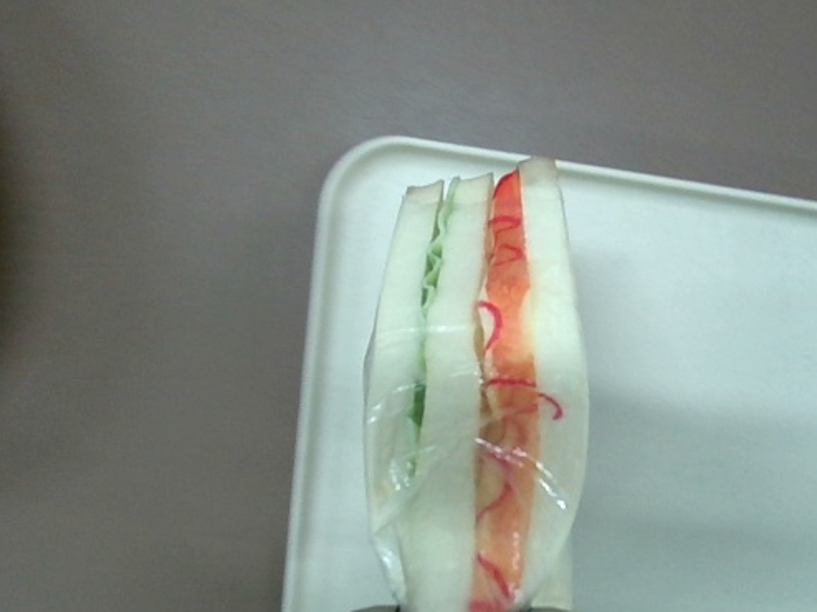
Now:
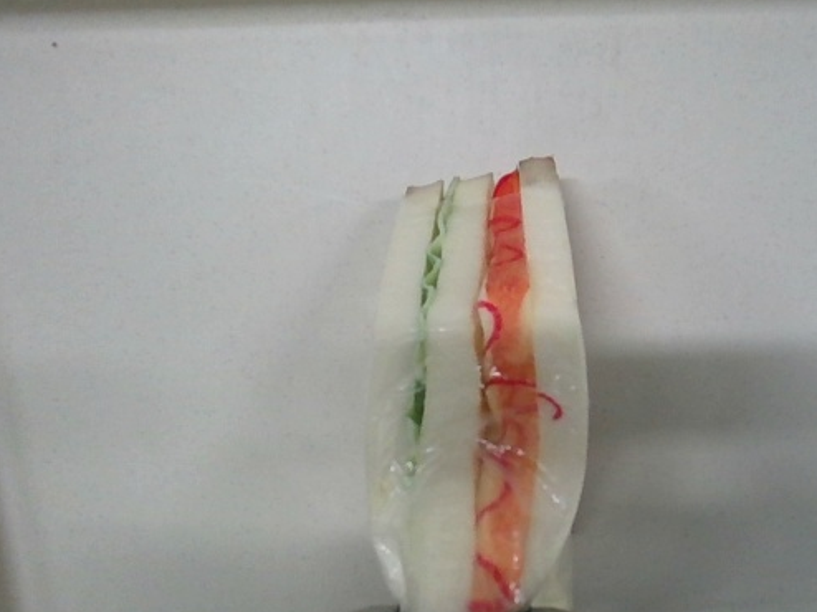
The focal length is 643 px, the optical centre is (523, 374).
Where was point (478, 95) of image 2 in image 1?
[740, 266]
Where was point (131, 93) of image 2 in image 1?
hidden
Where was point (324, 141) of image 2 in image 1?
[625, 277]
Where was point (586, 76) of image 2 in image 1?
[816, 268]
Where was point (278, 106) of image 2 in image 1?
[599, 248]
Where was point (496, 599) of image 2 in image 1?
moved
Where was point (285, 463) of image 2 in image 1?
hidden
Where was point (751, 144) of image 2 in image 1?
out of view
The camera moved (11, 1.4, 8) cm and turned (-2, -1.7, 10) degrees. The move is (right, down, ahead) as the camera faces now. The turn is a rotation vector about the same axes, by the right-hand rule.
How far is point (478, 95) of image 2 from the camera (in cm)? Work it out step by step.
In image 1: (740, 266)
Lens distortion: small
With the camera's turn undone = (740, 266) rotated by (2, 1.7, -10) degrees = (739, 203)
Disparity in x = 739 − 478 = 261 px
Pixels from centre = 739 − 523 = 216 px
Depth = (focal length × move right − pixels from centre × move ahead) ÷ disparity = (643 × 11 − 216 × 8) ÷ 261 = (7073 − 1728) ÷ 261 = 5345 ÷ 261 = 20.5 cm
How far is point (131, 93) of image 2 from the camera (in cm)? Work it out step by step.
In image 1: hidden, so can't triangulate
Depth ≈ 20.6 cm
